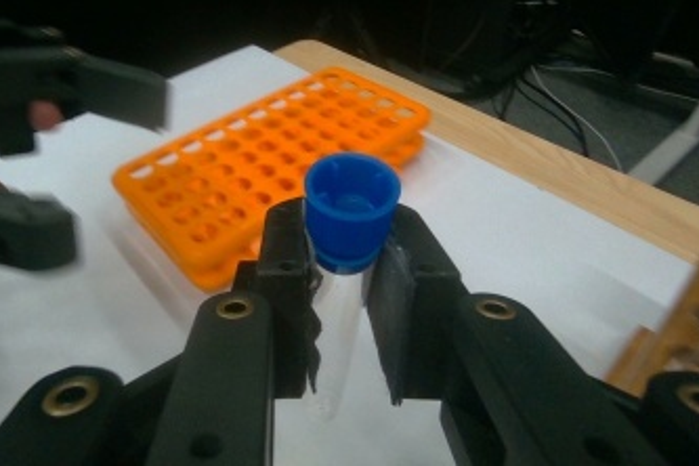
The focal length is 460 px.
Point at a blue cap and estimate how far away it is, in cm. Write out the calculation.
Location: (353, 187)
Endpoints: (352, 154), (352, 271)
Size in the image = 271 − 154 = 117 px
True size ≈ 1.9 cm
Depth = focal length × true size ÷ size in the image = 460 × 1.9 ÷ 117 = 7.5 cm
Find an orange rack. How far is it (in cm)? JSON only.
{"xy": [200, 187], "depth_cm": 33.4}
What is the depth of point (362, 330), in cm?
29.3
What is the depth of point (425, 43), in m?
1.480
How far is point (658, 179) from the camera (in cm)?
125.5
